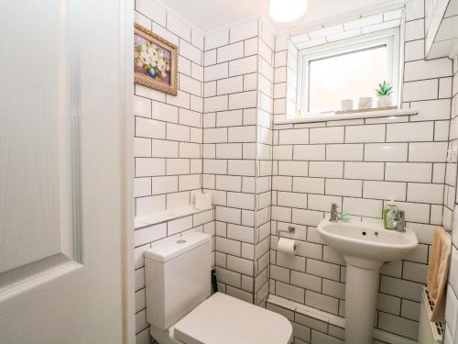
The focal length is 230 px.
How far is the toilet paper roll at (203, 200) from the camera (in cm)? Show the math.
Edge pixels: (193, 201), (212, 201)
Actual size: about 13.2 cm
Apparent size = 212 - 193 = 19 px
Distance = focal length * actual size / apparent size = 230 * 13.2 / 19 = 159.8 cm
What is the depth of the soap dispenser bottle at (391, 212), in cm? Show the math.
Edge pixels: (392, 198), (389, 229)
Actual size: about 18.1 cm
Apparent size = sqrt((392 - 389)^2 + (229 - 198)^2) = 31 px
Distance = focal length * actual size / apparent size = 230 * 18.1 / 31 = 134.3 cm
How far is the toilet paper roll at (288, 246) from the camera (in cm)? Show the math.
Edge pixels: (277, 243), (296, 247)
Actual size: about 13.6 cm
Apparent size = sqrt((296 - 277)^2 + (247 - 243)^2) = 19 px
Distance = focal length * actual size / apparent size = 230 * 13.6 / 19 = 164.6 cm
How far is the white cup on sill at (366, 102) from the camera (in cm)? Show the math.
Edge pixels: (358, 103), (372, 103)
Actual size: about 9.6 cm
Apparent size = 372 - 358 = 14 px
Distance = focal length * actual size / apparent size = 230 * 9.6 / 14 = 157.7 cm
